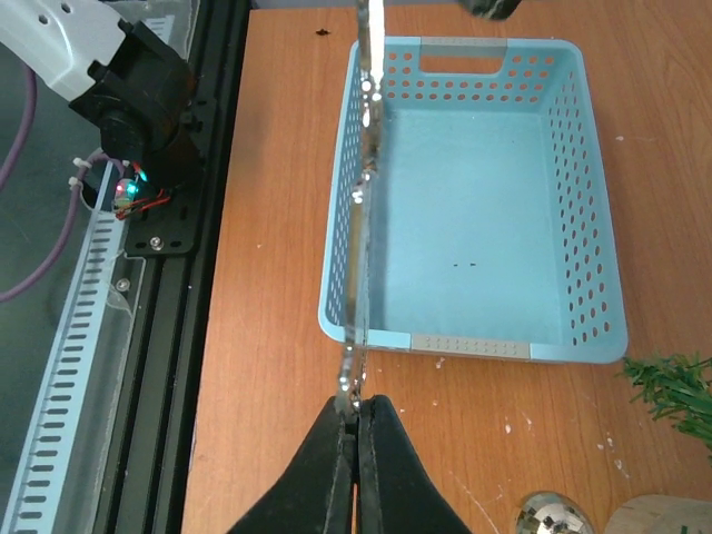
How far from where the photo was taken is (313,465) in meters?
0.064

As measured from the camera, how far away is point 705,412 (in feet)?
0.675

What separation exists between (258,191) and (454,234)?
0.661 feet

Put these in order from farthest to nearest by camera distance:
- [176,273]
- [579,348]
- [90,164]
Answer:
[90,164] > [176,273] > [579,348]

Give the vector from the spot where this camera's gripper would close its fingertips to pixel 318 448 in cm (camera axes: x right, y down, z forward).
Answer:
(-0.7, -0.4, -2.7)

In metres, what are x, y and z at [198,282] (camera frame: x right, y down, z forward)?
(-0.148, 0.016, 0.410)

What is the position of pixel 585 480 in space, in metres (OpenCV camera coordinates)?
(0.176, 0.164, 0.329)

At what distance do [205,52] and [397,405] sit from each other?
471mm

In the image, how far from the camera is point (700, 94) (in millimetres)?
473

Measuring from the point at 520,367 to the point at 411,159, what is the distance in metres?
0.228

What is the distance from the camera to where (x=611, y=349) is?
286 millimetres

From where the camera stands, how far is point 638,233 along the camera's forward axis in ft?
1.341

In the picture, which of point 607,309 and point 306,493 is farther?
point 607,309

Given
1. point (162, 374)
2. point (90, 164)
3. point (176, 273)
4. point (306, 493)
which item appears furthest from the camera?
point (90, 164)

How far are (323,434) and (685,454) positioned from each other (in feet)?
1.265

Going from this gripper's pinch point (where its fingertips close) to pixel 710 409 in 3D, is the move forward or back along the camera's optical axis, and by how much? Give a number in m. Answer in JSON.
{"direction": "forward", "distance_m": 0.110}

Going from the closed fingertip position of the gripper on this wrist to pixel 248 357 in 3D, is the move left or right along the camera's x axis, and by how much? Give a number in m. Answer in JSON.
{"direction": "left", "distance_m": 0.095}

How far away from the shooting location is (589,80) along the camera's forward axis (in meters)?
0.486

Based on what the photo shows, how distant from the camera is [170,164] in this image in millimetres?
405

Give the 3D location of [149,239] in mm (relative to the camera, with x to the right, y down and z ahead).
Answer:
(-200, -24, 421)

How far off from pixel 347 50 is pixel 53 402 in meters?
0.476

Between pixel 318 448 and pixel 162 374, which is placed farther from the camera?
pixel 162 374

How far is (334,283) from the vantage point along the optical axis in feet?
1.082

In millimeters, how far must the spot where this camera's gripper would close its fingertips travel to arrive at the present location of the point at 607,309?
275

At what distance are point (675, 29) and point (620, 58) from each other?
3.39 inches

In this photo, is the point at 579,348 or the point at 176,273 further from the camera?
the point at 176,273

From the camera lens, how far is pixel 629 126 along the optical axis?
45.9cm
